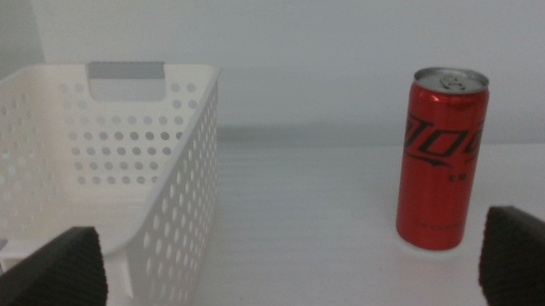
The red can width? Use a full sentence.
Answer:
Width-wise, the red can comes in at 5.4 centimetres.
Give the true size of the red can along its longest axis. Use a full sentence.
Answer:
The span of the red can along its longest direction is 14.8 centimetres.
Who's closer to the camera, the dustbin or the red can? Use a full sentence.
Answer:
Of the dustbin and the red can, the lower depth value goes to the red can.
